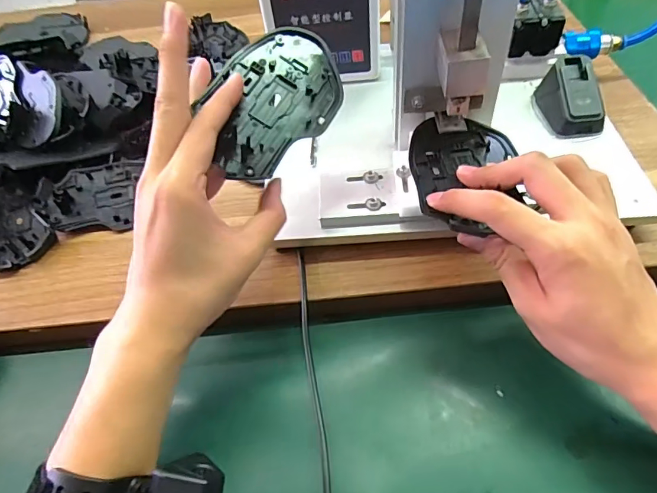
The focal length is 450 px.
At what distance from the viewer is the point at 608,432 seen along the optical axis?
0.29 m

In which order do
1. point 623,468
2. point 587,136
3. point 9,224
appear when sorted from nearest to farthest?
point 623,468, point 587,136, point 9,224

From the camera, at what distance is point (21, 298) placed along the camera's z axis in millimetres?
365

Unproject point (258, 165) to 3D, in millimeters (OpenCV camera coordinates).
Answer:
(-44, -51, 281)

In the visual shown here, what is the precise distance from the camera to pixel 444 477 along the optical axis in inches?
11.04

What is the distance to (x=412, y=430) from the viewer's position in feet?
0.98

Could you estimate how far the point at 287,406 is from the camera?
323 mm

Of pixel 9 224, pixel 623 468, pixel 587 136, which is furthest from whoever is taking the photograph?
pixel 9 224

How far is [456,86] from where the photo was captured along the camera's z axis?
279 mm

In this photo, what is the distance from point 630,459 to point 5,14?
1.08m

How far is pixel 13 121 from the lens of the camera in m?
0.44

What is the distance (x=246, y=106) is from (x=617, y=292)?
24.0cm

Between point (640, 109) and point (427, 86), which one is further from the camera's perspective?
point (640, 109)

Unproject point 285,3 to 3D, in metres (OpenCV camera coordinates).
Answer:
(-0.039, -0.222, 0.409)

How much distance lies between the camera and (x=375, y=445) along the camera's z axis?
0.972 ft

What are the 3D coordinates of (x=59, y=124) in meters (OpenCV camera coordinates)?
(-0.259, -0.118, 0.433)

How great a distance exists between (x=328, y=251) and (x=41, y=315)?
231 mm

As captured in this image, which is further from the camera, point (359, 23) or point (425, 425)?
point (359, 23)

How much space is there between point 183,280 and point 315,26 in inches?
11.60

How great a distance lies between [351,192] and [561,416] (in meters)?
0.21

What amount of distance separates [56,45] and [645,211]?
0.73 metres

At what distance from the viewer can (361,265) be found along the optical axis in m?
0.35

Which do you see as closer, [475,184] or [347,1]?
[475,184]
